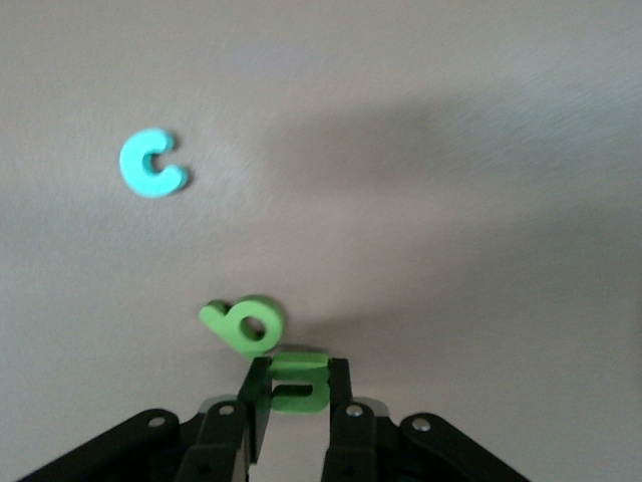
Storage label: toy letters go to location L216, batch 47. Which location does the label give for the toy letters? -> The label gives location L216.
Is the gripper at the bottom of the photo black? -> Yes, the gripper's jaws and arms are black.
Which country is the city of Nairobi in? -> Nairobi is in Kenya.
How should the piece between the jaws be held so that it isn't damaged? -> Gently, with a light, steady squeeze.
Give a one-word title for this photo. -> Letters
How far away does the spot at column 38, row 248 sit from the point where this was shot? Give it in cm. Roughly is fine. Say it as you would aloud. -> Sixteen centimetres.
camera to the green letter at column 297, row 382 distance pls
Give it in cm. Roughly is fine. Say it as you would aloud. -> Seventeen centimetres.
